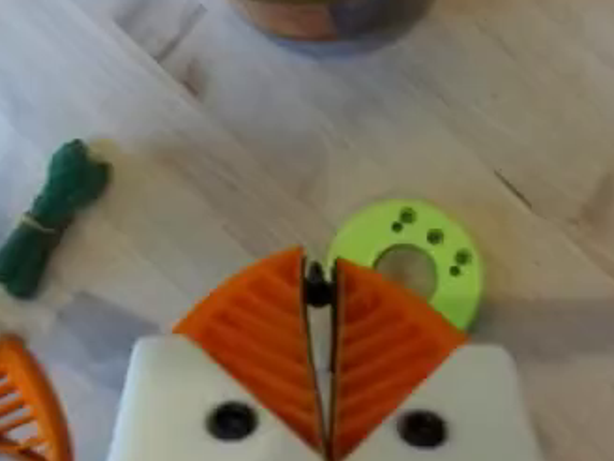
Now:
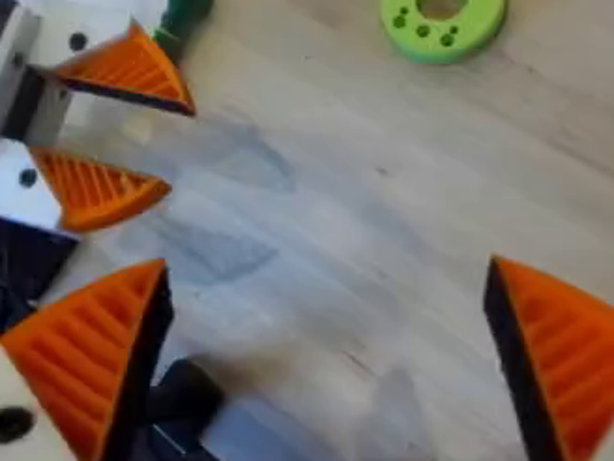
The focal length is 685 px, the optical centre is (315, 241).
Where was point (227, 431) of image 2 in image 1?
out of view
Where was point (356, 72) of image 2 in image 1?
hidden
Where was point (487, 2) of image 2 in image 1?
[461, 301]
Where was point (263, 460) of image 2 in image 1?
out of view
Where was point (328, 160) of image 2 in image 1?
hidden
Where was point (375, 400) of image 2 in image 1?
out of view
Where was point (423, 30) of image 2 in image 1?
hidden
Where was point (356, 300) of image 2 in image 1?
out of view
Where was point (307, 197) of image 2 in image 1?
out of view
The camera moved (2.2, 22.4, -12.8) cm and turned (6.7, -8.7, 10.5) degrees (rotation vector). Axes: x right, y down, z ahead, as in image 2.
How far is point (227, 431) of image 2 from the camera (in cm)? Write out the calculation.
In image 1: out of view, so can't triangulate
Depth by eye ≈ 49.4 cm
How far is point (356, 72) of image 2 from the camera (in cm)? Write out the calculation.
In image 1: hidden, so can't triangulate
Depth by eye ≈ 51.7 cm
